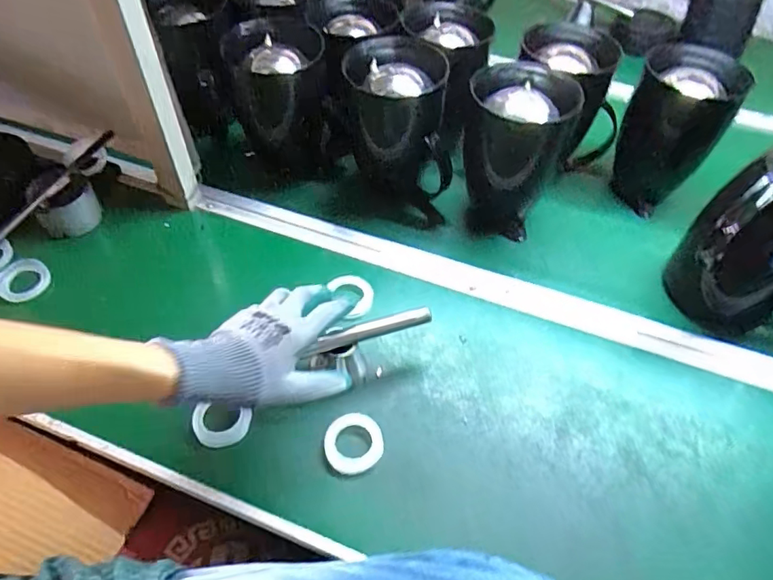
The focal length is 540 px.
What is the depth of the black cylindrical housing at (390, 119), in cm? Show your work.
Opposite edges: (424, 40), (429, 226)
True span: about 25.3 cm
Span in the image = sqrt((429 - 424)^2 + (226 - 40)^2) = 186 px
Depth = focal length * true span / span in the image = 540 * 25.3 / 186 = 73.5 cm
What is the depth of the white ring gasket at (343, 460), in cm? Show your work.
Opposite edges: (352, 412), (352, 476)
True span: about 6.3 cm
Span in the image = 476 - 412 = 64 px
Depth = focal length * true span / span in the image = 540 * 6.3 / 64 = 53.2 cm
